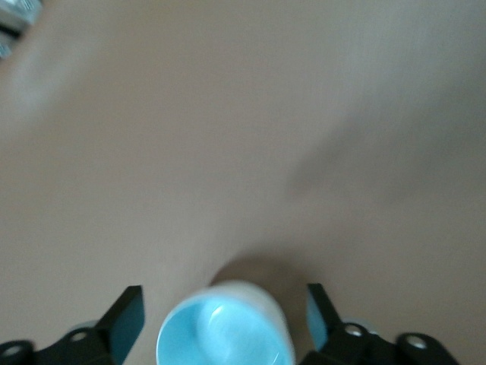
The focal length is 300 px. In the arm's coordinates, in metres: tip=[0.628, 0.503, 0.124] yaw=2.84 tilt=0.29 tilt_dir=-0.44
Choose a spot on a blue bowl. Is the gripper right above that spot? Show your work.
Blue bowl: pixel (224, 343)
Going straight down, the gripper lands at: (267, 238)
Error right in the picture ~ -0.035 m
Error up in the picture ~ -0.093 m
Picture right, in the arm's axes = (cos(yaw), sin(yaw)) = (cos(2.84), sin(2.84)) = (-0.955, 0.297)
Picture up, in the arm's axes = (-sin(yaw), cos(yaw)) = (-0.297, -0.955)
Move = error right * picture right + error up * picture up = -0.035 * (-0.955, 0.297) + (-0.093) * (-0.297, -0.955) = (0.061, 0.078) m
Goal = tip + move = (0.628, 0.503) + (0.061, 0.078) = (0.689, 0.581) m
Distance to move = sqrt(0.061**2 + 0.078**2) = 0.099 m
Lined up (within 0.02 m)? 0.099 >= 0.02, so no
